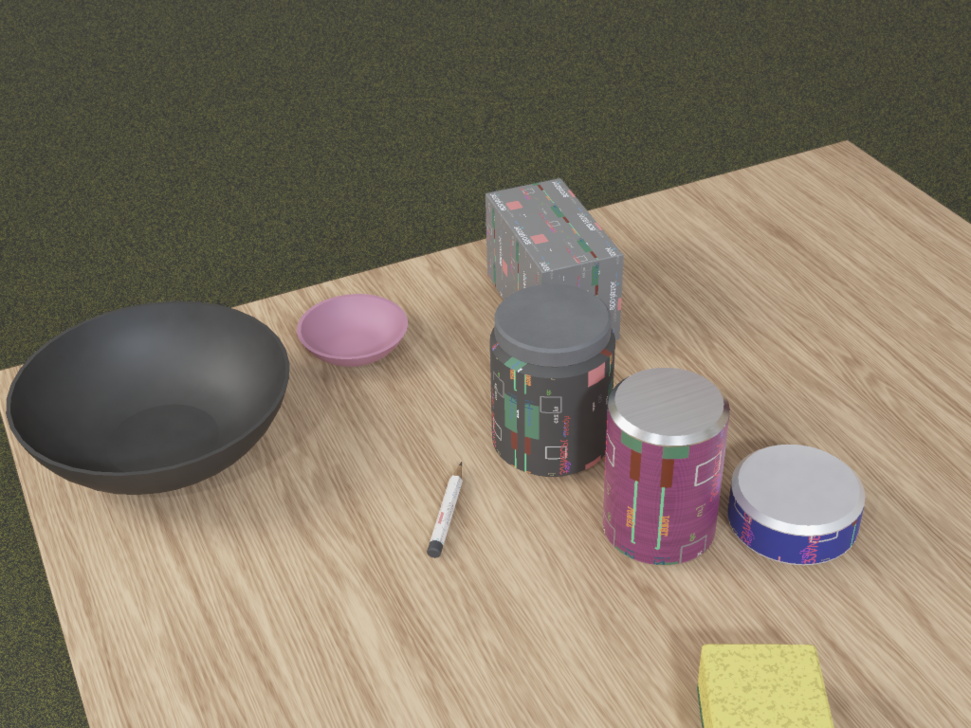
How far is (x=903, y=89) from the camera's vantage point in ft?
9.391

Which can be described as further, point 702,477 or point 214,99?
point 214,99

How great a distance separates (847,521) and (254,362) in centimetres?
43.4

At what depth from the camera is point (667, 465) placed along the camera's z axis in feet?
2.581

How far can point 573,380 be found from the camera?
85.5 cm

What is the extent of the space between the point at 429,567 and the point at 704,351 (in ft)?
0.999

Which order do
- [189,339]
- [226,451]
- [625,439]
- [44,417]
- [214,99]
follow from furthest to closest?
[214,99] > [189,339] > [44,417] > [226,451] > [625,439]

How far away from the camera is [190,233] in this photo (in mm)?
2457

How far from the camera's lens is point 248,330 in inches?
38.36

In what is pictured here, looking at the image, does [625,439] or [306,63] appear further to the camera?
[306,63]

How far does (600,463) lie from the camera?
923 mm

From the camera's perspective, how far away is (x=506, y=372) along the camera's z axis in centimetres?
86.6

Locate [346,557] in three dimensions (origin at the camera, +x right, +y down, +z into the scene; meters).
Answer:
(-0.090, 0.126, 0.856)

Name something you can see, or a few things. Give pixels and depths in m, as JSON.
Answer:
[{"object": "can", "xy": [664, 465], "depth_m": 0.787}, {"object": "pencil", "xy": [445, 514], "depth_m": 0.874}]

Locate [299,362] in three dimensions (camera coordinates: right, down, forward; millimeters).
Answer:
(-145, -1, 1022)

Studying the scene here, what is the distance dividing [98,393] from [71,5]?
2.648 meters

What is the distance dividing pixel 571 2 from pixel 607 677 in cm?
273.1

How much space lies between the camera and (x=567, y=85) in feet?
9.552
